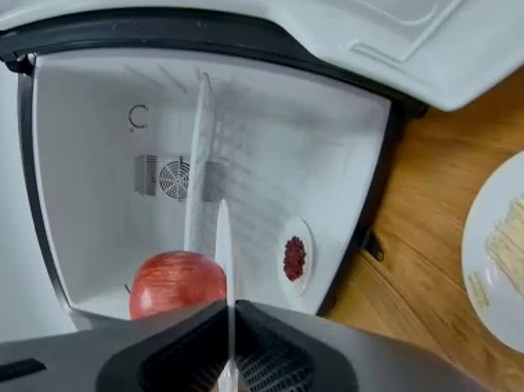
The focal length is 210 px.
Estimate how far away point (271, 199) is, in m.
0.45
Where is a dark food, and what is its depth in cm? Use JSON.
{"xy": [293, 261], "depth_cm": 37.7}
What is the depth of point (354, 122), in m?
0.25
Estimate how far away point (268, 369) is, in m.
0.08
